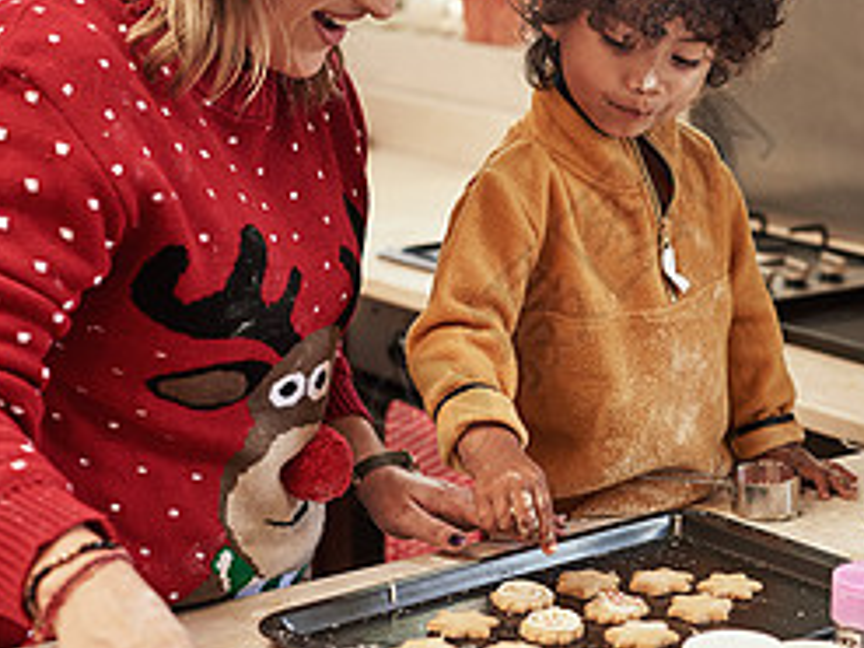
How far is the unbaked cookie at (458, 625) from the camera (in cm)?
150.9
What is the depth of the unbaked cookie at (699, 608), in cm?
154.5
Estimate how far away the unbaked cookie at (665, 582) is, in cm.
160.5
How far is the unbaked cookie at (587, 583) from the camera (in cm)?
160.4
